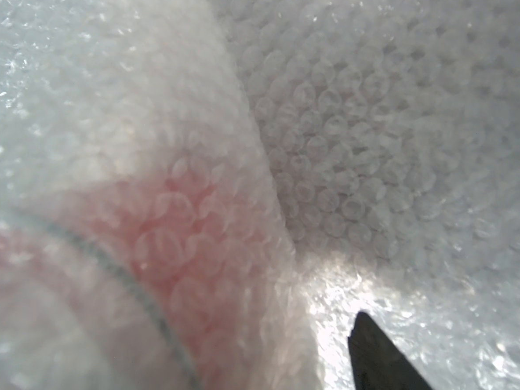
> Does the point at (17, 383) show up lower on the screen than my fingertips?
yes
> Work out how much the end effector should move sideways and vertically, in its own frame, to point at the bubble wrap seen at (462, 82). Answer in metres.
0.077 right, 0.062 up
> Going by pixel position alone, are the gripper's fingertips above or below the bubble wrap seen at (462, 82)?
below
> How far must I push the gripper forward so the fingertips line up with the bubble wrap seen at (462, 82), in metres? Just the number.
0.049
